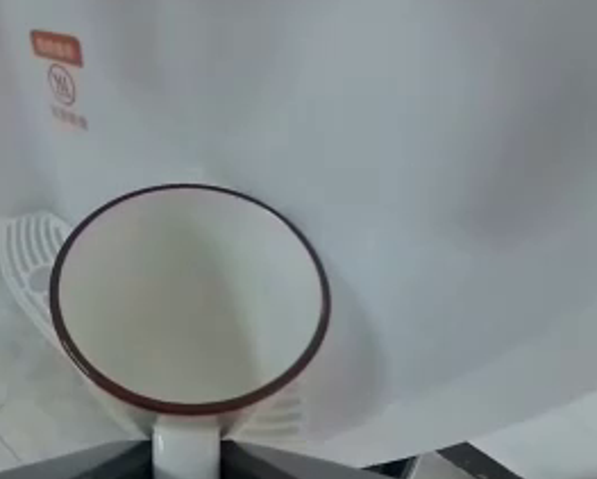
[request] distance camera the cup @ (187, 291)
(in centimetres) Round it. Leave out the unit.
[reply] 10
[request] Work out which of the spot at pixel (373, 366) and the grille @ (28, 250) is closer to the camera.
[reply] spot at pixel (373, 366)
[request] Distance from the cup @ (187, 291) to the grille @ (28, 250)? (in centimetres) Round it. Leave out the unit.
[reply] 15
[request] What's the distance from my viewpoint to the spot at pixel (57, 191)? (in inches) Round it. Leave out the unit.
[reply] 6
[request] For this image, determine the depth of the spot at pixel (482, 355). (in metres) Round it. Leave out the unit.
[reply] 0.08
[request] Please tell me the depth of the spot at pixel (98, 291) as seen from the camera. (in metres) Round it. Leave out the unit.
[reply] 0.09
